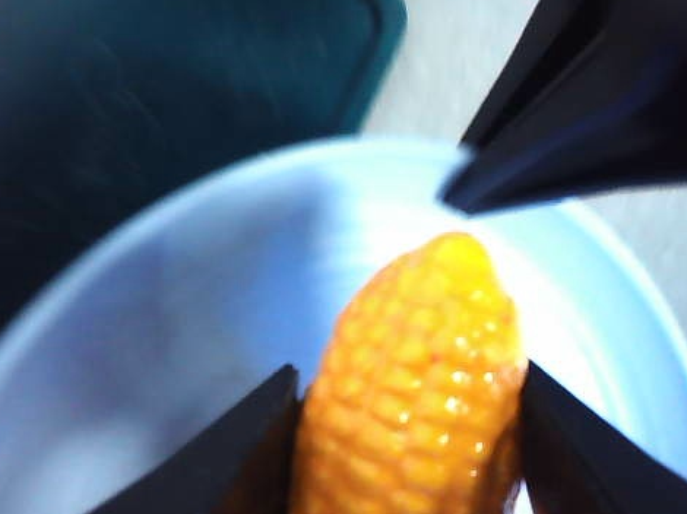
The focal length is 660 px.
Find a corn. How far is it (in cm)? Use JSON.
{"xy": [405, 484], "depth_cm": 8.9}
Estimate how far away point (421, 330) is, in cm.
9.5
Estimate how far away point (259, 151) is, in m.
0.272
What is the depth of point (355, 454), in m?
0.092
